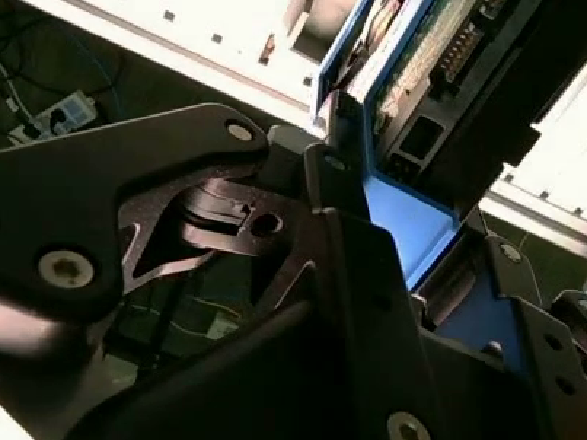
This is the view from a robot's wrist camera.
1. Find which of the disk at pixel (461, 9) and the surface at (3, 159) lies farther from the camera.
disk at pixel (461, 9)
2. Measure how far the surface at (366, 380) and the surface at (95, 335) are from each other. In inches, please. Just the number.
1.3
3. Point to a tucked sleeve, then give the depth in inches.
not found
